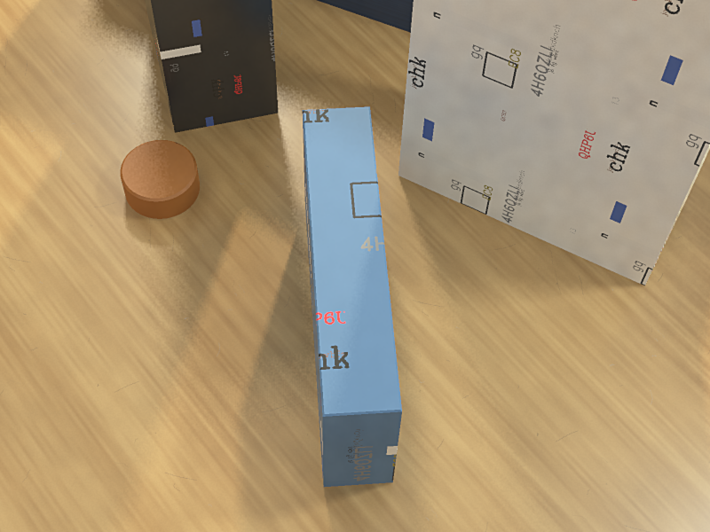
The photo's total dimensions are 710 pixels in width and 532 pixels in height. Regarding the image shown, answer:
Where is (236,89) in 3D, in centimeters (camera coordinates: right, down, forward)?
(-7.0, -10.4, 68.3)

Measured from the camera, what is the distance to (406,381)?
24.33 inches

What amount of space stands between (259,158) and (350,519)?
0.230 m

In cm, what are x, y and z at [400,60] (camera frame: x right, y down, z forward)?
(2.9, -13.1, 73.6)

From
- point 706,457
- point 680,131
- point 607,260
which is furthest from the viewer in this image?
point 607,260

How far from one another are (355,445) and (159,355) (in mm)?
137

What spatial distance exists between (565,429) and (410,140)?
0.598 feet

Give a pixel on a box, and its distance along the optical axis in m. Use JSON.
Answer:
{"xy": [350, 300], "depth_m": 0.542}

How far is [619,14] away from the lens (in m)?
0.507

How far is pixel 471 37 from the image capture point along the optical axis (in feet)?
1.853

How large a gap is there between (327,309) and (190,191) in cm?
16.1

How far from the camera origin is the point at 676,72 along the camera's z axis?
0.516 meters

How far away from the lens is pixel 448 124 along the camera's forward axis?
0.627 meters

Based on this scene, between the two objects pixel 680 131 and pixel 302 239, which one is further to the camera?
pixel 302 239

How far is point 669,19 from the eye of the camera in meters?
0.495

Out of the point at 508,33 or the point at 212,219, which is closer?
the point at 508,33

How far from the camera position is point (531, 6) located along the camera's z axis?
529 millimetres

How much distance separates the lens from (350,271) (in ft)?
1.806
